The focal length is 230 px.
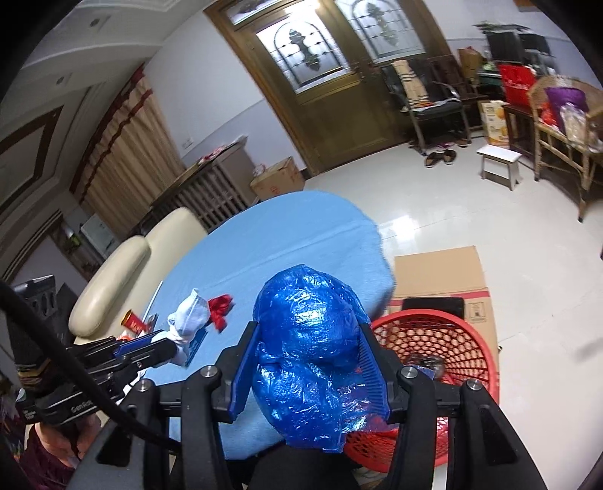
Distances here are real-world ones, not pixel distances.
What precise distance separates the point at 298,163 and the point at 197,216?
1339 millimetres

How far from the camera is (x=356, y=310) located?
0.403 feet

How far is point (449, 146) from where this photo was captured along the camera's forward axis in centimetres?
172.7

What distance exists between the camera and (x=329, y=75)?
1854 mm

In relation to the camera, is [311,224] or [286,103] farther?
[286,103]

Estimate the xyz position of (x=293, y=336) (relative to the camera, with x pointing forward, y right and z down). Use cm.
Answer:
(10.2, -0.6, 3.2)

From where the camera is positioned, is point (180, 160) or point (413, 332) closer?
point (413, 332)

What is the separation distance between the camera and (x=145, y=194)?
2848mm

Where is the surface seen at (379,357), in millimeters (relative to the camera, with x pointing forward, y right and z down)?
(86, 30, 37)

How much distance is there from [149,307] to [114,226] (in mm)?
4003

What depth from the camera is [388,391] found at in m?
0.069

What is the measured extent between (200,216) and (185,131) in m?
1.207

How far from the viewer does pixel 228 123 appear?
2263mm

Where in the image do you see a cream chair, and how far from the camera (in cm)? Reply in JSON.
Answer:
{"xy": [113, 271], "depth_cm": 67.3}

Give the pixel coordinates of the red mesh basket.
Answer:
(452, 339)

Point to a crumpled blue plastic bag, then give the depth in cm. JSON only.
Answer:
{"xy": [309, 351], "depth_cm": 9.8}

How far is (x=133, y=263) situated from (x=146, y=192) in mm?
2910

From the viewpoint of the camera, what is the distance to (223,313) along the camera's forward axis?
0.467 metres

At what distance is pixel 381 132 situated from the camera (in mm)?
2256

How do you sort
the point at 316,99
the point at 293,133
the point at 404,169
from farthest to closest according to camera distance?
the point at 293,133 → the point at 316,99 → the point at 404,169
